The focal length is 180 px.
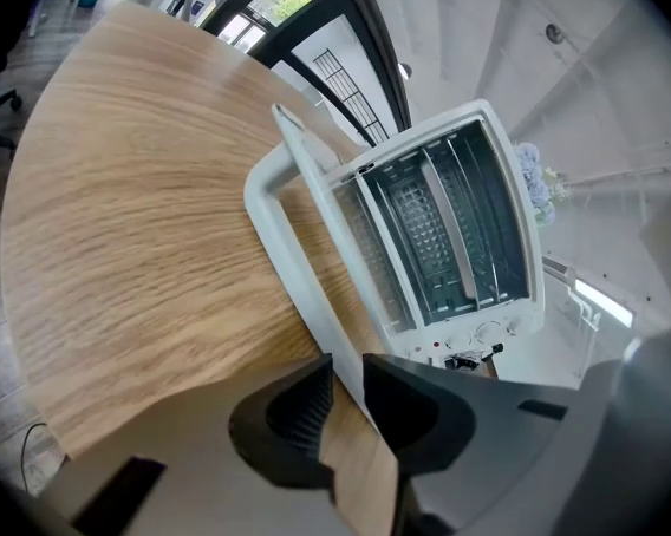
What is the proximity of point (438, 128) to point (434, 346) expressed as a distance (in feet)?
1.323

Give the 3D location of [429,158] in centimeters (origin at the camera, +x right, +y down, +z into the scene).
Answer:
(14.4, -17.0, 23.0)

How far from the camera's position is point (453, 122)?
0.184m

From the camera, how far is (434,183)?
0.241 meters

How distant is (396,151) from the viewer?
0.239 meters

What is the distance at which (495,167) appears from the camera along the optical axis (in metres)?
0.195

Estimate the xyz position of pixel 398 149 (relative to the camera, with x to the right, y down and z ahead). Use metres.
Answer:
(0.095, -0.184, 0.235)

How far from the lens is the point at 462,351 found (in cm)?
29.6

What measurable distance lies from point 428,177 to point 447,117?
0.096 metres

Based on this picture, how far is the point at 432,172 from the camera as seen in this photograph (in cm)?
23.5

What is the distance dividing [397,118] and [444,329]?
2.923ft

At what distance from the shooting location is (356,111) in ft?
17.096

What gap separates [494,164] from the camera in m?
0.195

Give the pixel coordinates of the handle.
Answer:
(279,215)
